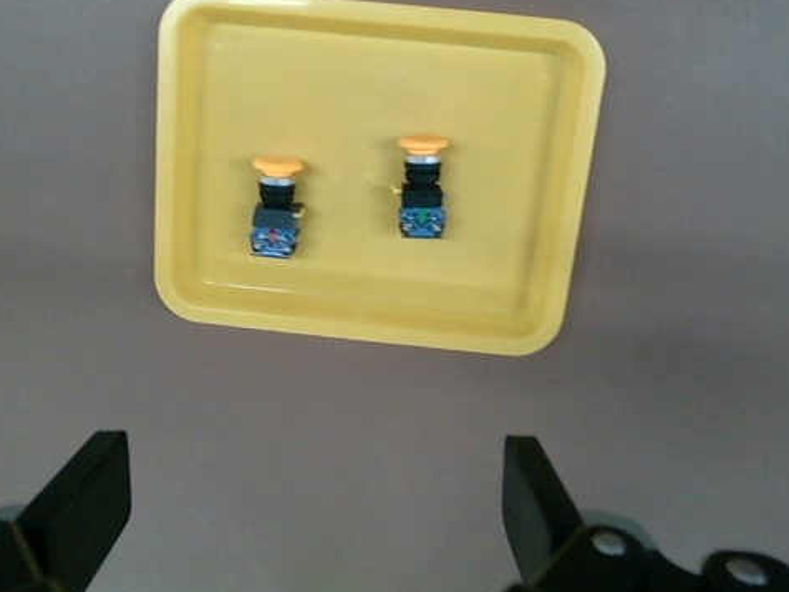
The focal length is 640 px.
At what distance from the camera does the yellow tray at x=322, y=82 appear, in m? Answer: 0.511
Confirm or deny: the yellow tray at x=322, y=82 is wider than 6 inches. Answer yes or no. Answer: Yes
